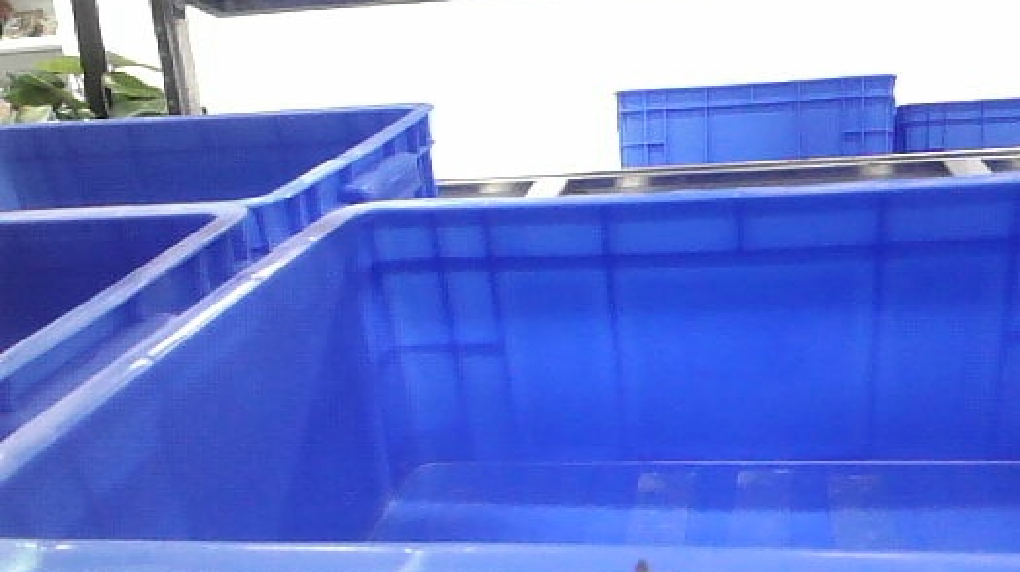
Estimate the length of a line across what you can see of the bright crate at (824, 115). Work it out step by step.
Physical span ≈ 42.0 cm
Edges: (619, 130), (893, 113)
Span in pixels = √((893 − 619)² + (130 − 113)²) = 275 px
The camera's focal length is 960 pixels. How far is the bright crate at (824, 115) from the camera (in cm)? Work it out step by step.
Distance = focal length × physical span / span in pixels = 960 × 42.0 / 275 = 146.6 cm
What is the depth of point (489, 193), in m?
1.18
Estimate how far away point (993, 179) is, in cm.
46.7
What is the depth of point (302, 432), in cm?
44.8
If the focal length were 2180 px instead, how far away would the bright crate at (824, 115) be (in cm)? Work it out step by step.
Distance = focal length × physical span / span in pixels = 2180 × 42.0 / 275 = 332.9 cm
